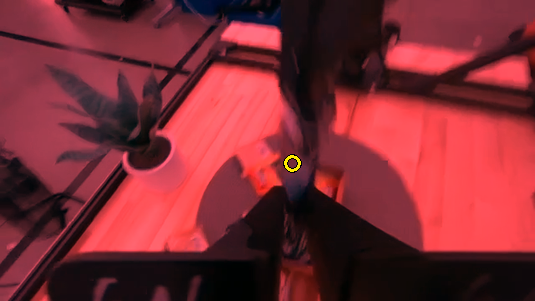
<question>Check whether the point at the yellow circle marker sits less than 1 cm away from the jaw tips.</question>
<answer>No.</answer>
